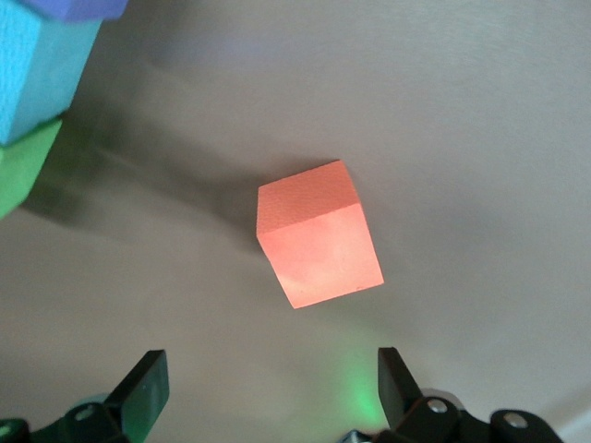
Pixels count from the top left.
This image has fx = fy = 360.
Prompt: Turned upside down by a half turn, would the image show the light blue block near <43, 51> in its right half?
Response: Yes

Prompt: A pointer held at the light blue block near <43, 51> should indicate the orange block near <312, 233>. Which way in the image does it aim horizontally, left or right?
Response: Right

Prompt: Which half of the frame is the worse place to drop a tool that must not touch the green block near <23, 157>, right or left?
Response: Left

Prompt: To place a cup beside the orange block near <312, 233> on the side away from the green block near <23, 157>, should it go right or left of the orange block near <312, 233> in the image?
Response: Right

